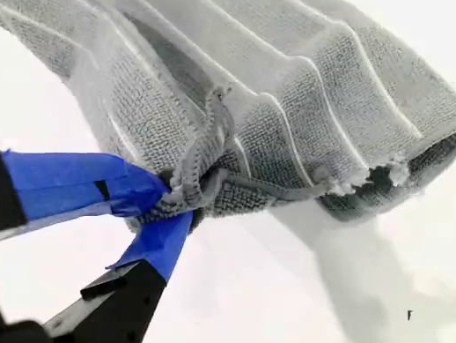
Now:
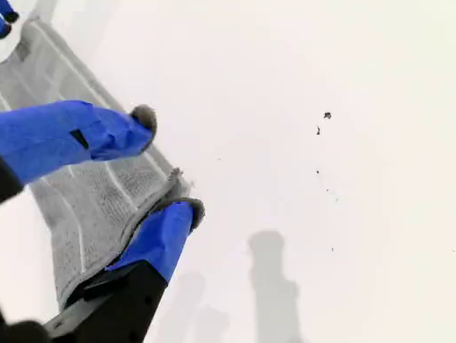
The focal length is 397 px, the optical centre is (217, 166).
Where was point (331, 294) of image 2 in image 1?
out of view
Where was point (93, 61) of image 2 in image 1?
out of view
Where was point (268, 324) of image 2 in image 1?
out of view
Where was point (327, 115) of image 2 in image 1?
out of view
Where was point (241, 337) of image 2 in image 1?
out of view
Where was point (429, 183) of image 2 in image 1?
out of view
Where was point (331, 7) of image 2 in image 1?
out of view
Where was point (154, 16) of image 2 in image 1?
out of view
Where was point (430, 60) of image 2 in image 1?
out of view
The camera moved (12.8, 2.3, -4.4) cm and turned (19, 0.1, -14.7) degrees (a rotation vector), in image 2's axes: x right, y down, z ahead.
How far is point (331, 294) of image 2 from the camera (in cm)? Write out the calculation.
Match in image 1: out of view, so can't triangulate
Depth ≈ 16.6 cm
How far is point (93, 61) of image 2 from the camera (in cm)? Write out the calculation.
Match in image 1: out of view, so can't triangulate
Depth ≈ 33.2 cm
